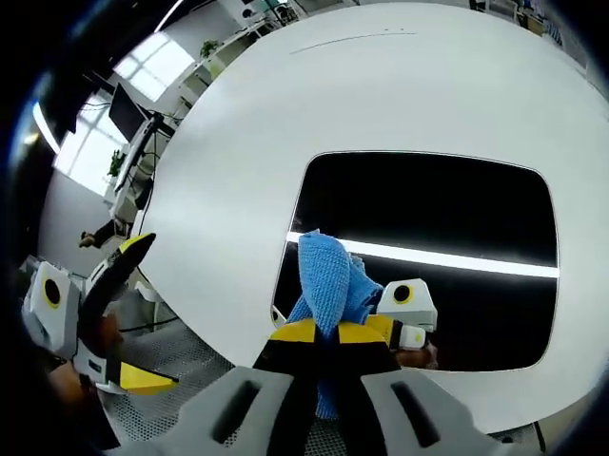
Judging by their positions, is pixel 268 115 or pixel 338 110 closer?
pixel 338 110

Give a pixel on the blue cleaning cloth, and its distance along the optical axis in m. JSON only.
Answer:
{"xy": [328, 275], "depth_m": 0.095}

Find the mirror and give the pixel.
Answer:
(427,256)

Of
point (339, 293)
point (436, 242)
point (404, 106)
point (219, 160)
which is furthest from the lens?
point (219, 160)

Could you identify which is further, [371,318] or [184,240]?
[184,240]

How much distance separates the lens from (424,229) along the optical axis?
12.4 cm

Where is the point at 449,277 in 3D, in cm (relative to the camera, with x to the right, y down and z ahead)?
(8.8, 3.1, 10.7)

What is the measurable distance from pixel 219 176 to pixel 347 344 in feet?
0.87

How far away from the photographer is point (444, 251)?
0.372 feet

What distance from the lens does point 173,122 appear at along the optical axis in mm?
2927

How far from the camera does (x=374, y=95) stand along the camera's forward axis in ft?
0.60

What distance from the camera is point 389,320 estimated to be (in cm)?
10.1

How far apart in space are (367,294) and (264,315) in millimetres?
102

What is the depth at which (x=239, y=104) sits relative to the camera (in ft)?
1.06

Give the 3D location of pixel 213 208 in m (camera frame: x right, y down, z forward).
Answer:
(-0.131, -0.029, 0.235)

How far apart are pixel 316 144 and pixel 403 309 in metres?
0.17

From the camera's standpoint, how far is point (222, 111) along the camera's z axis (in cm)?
35.2

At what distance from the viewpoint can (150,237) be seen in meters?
0.17

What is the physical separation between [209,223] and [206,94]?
676mm
